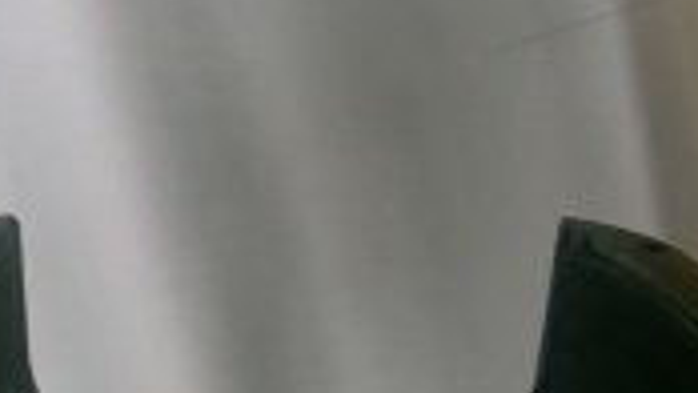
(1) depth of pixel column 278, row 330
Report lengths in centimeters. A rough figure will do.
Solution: 21 cm.
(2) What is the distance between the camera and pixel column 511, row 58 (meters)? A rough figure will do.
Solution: 0.22 m.
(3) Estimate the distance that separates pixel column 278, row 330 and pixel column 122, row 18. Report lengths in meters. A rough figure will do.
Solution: 0.08 m.
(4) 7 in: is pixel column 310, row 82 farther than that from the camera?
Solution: Yes.
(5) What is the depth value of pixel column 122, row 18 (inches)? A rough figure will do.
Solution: 8 in.
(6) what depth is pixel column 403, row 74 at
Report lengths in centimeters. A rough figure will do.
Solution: 22 cm.
